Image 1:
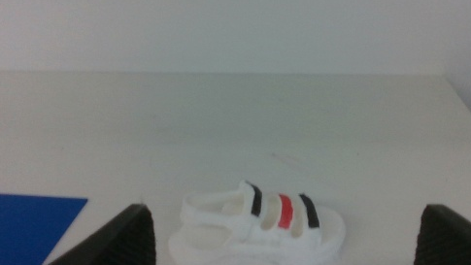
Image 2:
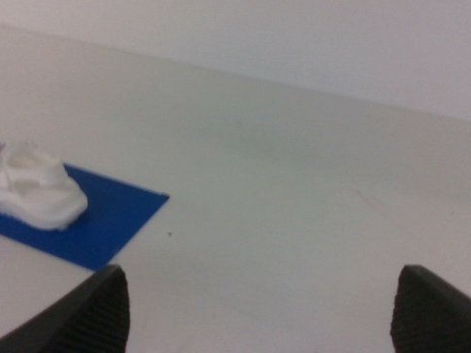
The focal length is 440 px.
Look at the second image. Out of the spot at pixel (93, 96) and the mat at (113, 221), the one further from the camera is the spot at pixel (93, 96).
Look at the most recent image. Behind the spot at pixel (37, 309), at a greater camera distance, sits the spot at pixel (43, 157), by 6.6 cm.
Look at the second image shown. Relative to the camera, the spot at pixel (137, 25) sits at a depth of 65.4 cm.
